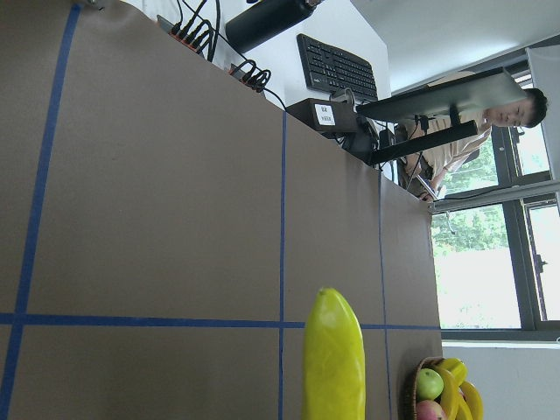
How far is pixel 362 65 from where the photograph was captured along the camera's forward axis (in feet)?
4.475

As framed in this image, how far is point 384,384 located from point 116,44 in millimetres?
854

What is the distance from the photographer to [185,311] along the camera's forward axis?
52.7cm

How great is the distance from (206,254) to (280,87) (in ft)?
1.791

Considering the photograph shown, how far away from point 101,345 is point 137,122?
0.890 ft

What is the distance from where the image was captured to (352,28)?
55.30 inches

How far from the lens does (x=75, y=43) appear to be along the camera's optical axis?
0.469 metres

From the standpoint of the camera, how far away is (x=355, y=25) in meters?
1.430

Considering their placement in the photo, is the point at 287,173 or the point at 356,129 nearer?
the point at 287,173

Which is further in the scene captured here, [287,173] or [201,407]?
[287,173]

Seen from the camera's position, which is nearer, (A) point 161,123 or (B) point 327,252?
(A) point 161,123

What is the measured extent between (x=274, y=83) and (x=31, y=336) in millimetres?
741

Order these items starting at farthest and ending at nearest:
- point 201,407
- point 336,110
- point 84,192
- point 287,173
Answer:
point 336,110
point 287,173
point 201,407
point 84,192

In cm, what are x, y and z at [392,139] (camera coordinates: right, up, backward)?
(38.4, 24.7, -138.8)

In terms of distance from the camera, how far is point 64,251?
16.58 inches

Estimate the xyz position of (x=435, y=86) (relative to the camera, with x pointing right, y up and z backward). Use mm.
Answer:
(337, 273, -882)

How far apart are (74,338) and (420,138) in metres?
1.015

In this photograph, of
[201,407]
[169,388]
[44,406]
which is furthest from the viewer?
[201,407]

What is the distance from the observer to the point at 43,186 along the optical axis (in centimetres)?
41.5

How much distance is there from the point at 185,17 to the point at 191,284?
0.513 metres

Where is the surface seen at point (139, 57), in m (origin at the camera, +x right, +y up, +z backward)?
(-0.186, 0.204, -0.536)

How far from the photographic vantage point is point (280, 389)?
64.6cm

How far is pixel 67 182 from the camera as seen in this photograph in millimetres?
436
